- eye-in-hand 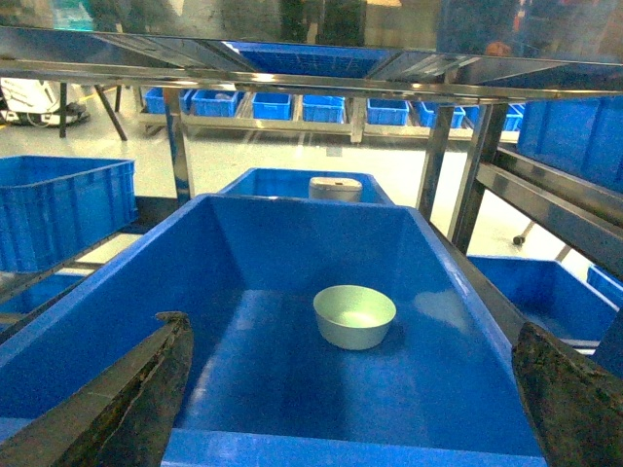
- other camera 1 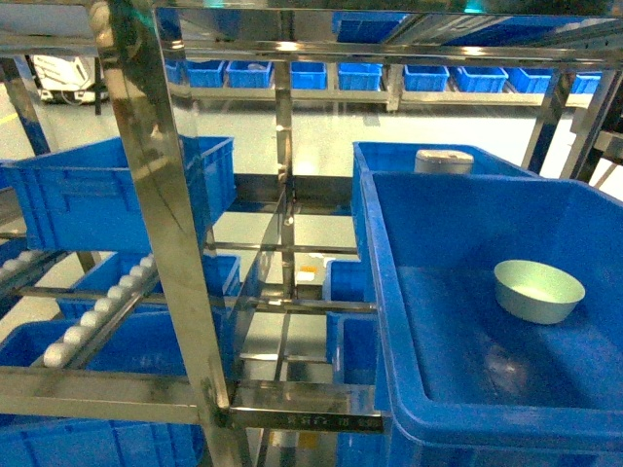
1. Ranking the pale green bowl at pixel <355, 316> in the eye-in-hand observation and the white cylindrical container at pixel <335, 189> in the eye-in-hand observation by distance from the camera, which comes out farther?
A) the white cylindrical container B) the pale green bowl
A)
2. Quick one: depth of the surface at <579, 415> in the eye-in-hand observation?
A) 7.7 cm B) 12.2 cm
A)
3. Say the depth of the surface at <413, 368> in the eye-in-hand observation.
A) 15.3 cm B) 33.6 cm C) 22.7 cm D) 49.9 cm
D)
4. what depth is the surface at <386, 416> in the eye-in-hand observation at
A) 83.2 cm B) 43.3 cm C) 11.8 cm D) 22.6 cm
B)
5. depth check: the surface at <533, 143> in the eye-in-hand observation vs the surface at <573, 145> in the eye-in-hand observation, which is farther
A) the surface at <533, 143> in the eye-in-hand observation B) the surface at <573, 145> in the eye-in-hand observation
A)
